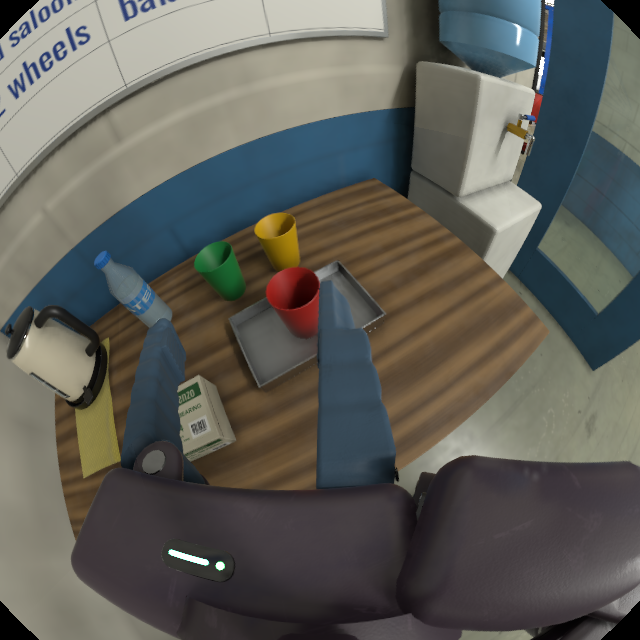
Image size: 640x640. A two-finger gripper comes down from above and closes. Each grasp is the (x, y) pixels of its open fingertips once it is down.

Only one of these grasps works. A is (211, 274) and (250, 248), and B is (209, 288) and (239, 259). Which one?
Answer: B

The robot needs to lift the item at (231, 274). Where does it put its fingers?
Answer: [[203, 288], [244, 262]]

